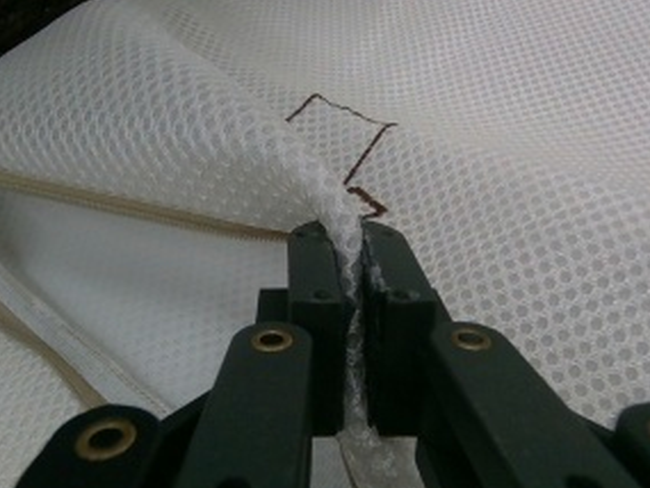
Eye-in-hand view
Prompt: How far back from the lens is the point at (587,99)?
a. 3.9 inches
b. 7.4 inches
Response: b

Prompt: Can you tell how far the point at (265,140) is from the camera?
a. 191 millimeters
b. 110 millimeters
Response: b

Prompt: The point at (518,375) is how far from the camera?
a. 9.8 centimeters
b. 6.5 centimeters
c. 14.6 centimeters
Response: b

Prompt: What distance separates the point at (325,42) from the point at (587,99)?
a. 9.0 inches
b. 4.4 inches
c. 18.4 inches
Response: b

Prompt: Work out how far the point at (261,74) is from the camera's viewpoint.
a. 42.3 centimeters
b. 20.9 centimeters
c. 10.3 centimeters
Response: b

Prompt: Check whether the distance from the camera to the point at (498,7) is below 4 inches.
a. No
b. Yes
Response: a

